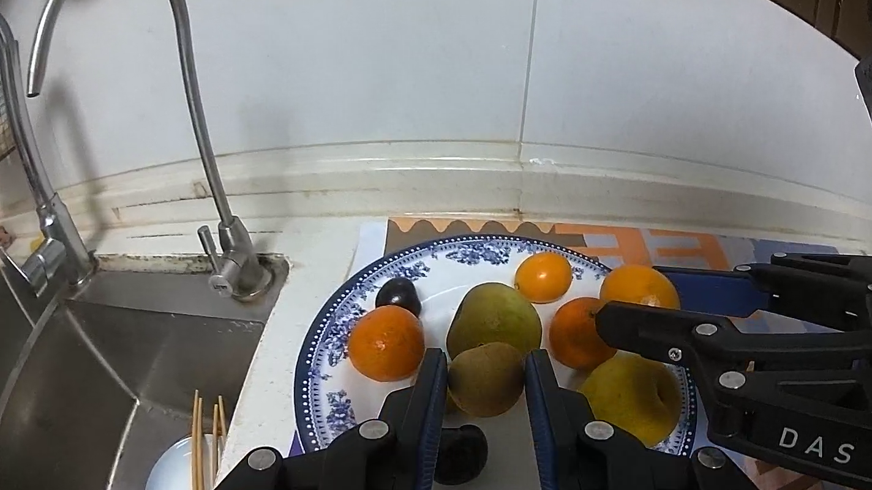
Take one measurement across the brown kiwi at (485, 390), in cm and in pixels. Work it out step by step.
True size ≈ 2.4 cm
Endpoints: (484, 417), (487, 344)
Size in the image = sqrt((487 - 484)^2 + (417 - 344)^2) = 73 px
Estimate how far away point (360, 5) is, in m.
0.21
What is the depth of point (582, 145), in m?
0.30
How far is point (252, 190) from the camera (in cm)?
28.9
